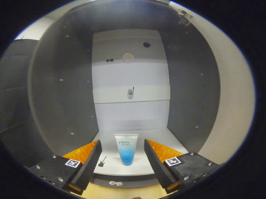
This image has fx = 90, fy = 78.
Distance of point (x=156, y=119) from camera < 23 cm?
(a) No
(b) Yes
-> a
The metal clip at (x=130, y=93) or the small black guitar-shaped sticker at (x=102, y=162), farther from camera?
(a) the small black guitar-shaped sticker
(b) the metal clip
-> b
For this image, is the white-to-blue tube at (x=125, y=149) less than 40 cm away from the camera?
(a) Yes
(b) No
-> a
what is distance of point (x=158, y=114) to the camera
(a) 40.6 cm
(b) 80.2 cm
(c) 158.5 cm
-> a
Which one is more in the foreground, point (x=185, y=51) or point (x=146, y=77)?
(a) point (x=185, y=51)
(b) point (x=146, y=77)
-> a
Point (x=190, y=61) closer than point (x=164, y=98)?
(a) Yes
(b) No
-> a
